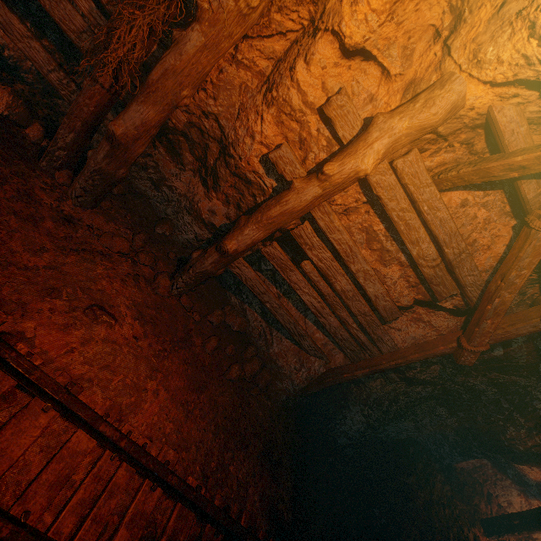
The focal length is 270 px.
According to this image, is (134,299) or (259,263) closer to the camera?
(134,299)

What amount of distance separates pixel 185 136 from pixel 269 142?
123 centimetres

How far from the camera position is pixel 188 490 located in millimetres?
2580

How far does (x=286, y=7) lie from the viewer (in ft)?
7.34

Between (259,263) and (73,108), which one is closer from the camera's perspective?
(73,108)

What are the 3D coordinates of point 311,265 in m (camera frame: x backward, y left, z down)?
(-3.53, -0.53, -0.06)

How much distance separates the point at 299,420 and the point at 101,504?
3.27 m

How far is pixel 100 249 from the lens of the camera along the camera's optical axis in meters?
3.29

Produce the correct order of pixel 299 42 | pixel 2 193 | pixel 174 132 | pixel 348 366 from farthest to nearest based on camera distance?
pixel 348 366, pixel 174 132, pixel 2 193, pixel 299 42

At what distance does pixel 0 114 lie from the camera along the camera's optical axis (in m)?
3.03

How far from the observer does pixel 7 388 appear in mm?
2029

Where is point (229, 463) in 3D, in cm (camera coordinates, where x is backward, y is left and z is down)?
(-328, 50, 234)

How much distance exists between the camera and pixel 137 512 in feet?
7.50

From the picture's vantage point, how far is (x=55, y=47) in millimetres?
3232

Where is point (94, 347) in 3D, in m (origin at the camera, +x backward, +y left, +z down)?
(-2.62, 1.71, 0.74)

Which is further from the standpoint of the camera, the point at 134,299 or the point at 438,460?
the point at 438,460

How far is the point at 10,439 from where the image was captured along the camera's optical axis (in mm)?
1927

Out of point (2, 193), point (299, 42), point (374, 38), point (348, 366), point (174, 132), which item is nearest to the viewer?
point (374, 38)

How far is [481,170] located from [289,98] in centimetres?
187

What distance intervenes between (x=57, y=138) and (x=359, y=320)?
4263 millimetres

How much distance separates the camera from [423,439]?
6.13 m

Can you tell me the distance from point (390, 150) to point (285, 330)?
3.03 meters

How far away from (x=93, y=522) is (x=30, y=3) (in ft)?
16.7
